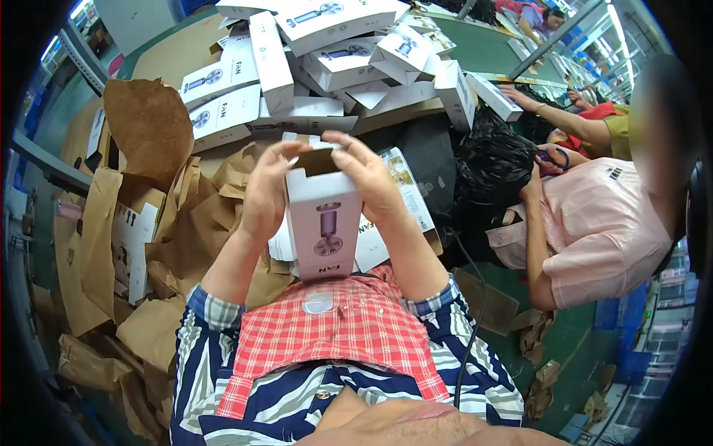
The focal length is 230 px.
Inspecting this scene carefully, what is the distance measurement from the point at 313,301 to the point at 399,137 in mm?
473

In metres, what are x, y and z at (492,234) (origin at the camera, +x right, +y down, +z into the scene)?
(0.377, 0.036, 0.555)

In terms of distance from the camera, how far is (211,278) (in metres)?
0.260

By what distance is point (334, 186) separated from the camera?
27.1cm

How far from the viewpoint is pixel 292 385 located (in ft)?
0.577

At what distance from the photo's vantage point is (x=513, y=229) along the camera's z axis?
495 millimetres

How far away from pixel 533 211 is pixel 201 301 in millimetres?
638

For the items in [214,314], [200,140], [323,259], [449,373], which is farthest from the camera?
[200,140]

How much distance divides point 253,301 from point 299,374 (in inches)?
11.48

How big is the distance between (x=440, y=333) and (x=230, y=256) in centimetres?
29.2

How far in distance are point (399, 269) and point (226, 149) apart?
0.478m

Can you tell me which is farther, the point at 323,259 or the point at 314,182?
the point at 323,259

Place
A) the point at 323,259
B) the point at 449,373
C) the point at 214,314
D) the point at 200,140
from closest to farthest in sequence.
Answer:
the point at 449,373, the point at 214,314, the point at 323,259, the point at 200,140

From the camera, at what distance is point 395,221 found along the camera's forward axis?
29.4 cm

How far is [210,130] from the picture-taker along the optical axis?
15.47 inches

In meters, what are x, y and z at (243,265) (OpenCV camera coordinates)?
(-0.139, 0.054, 0.254)

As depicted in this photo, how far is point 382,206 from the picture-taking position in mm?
285

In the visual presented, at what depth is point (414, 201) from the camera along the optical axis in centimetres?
47.0

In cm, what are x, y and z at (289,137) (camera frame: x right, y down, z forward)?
(-13.8, -17.3, 43.3)

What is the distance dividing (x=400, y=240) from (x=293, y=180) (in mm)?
160

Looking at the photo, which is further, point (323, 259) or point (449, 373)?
point (323, 259)

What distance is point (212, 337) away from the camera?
0.235m
